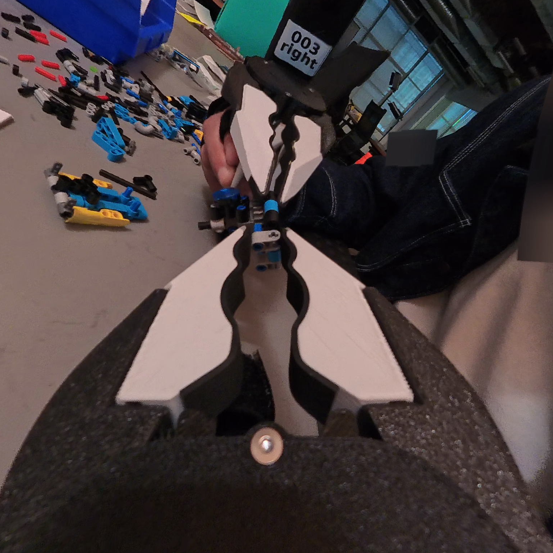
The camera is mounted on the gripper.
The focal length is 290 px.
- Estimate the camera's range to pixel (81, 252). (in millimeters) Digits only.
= 184
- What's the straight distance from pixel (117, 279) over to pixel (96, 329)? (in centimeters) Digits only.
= 3.8
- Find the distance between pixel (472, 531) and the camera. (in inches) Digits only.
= 1.8
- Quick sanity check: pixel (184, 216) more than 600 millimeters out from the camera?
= no
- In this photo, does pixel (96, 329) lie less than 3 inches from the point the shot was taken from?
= no
